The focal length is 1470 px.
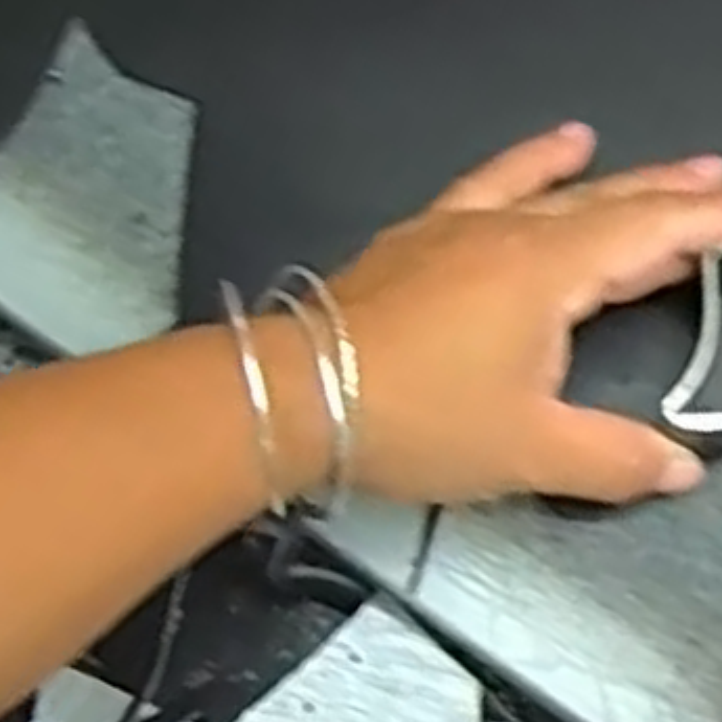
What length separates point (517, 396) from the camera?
382 mm

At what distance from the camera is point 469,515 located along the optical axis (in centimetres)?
42.1

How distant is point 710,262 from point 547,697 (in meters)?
0.129

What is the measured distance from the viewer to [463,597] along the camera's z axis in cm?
41.5

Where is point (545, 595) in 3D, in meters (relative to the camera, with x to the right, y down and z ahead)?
(0.052, 0.067, 0.413)

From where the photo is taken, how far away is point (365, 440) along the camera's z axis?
1.229 feet

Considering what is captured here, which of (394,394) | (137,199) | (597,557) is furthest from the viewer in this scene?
(137,199)

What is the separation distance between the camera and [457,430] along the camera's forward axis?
37.8 cm

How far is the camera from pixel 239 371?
364 millimetres

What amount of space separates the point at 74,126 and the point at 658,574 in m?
0.230

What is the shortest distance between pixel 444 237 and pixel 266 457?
3.06 inches

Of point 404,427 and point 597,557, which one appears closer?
point 404,427

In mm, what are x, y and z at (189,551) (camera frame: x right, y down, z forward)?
(-42, 47, 363)

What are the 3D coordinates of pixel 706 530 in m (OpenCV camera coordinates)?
(0.100, 0.049, 0.417)

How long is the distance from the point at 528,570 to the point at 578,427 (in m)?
0.052

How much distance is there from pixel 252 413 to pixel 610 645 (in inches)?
4.96

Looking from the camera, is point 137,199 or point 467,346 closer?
point 467,346

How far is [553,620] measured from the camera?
0.411 meters

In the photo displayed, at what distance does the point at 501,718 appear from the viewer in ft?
1.417

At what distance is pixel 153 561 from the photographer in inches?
14.01

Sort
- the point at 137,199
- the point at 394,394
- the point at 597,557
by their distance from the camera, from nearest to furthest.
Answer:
the point at 394,394, the point at 597,557, the point at 137,199

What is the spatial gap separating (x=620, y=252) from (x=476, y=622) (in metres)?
0.111
